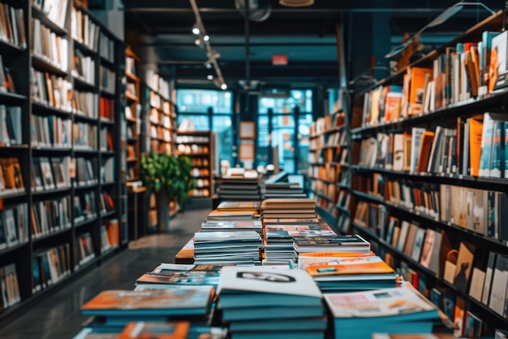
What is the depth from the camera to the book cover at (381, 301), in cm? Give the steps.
Edges: (326, 303), (431, 303)
Actual size across the line of sight: about 24.2 cm
Size in pixels = 431 - 326 = 105 px
Focal length: about 540 px
Depth = focal length * actual size / size in pixels = 540 * 24.2 / 105 = 124.5 cm
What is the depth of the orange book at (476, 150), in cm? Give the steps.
Edges: (475, 119), (475, 176)
Actual size across the line of sight: about 35.7 cm
Size in pixels = 176 - 119 = 57 px
Depth = focal length * actual size / size in pixels = 540 * 35.7 / 57 = 338.2 cm
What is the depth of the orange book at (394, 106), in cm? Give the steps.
Edges: (393, 92), (391, 120)
Actual size across the line of sight: about 29.2 cm
Size in pixels = sqrt((393 - 391)^2 + (120 - 92)^2) = 28 px
Depth = focal length * actual size / size in pixels = 540 * 29.2 / 28 = 563.1 cm
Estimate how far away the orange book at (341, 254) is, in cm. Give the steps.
Edges: (298, 255), (375, 253)
Actual size across the line of sight: about 24.5 cm
Size in pixels = sqrt((375 - 298)^2 + (255 - 253)^2) = 77 px
Depth = focal length * actual size / size in pixels = 540 * 24.5 / 77 = 171.8 cm
